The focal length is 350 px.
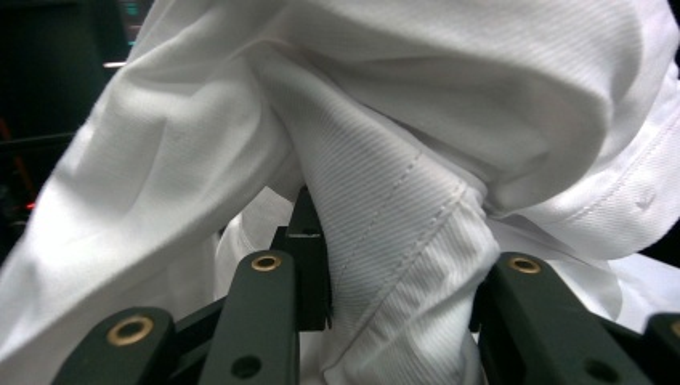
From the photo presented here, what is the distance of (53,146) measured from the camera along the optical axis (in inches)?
33.74

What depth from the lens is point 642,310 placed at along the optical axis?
37.7 cm

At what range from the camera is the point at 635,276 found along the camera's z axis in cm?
42.7
